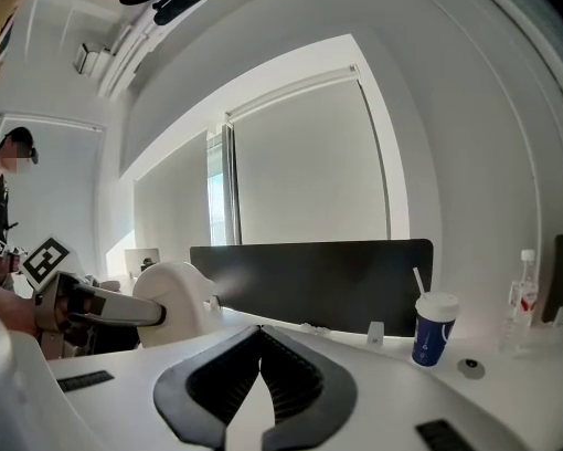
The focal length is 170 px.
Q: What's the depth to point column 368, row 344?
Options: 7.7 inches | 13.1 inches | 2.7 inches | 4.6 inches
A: 13.1 inches
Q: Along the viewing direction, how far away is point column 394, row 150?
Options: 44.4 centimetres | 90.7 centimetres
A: 44.4 centimetres
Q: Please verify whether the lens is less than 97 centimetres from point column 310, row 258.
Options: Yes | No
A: Yes
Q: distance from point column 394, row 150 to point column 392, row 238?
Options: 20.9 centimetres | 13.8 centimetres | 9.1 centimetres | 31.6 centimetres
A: 31.6 centimetres
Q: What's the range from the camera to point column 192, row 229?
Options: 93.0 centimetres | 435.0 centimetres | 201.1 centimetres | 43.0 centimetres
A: 93.0 centimetres
